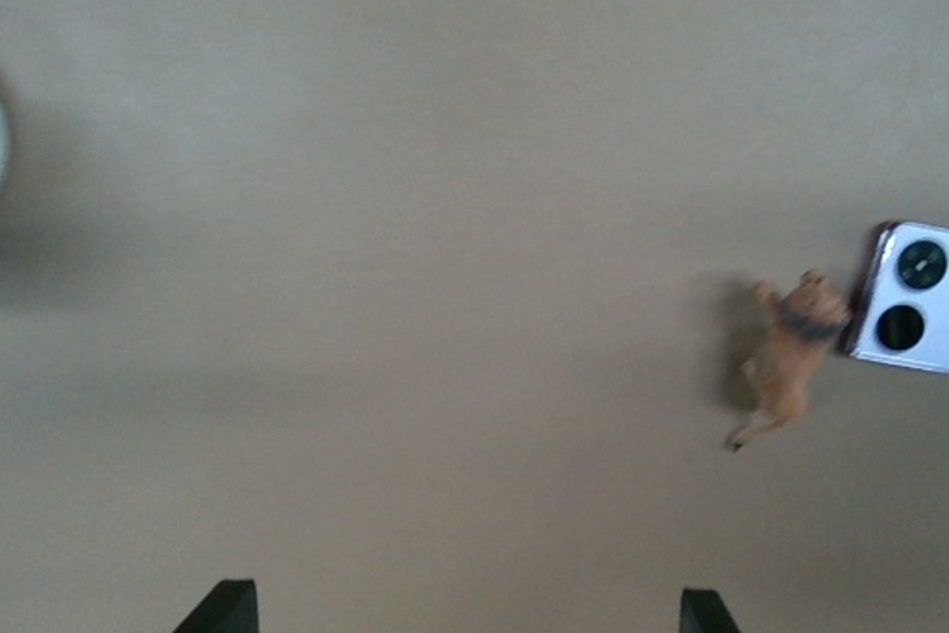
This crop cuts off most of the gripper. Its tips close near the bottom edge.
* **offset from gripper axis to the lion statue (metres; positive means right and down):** 0.16, -0.04
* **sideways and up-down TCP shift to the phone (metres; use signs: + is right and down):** 0.26, -0.07
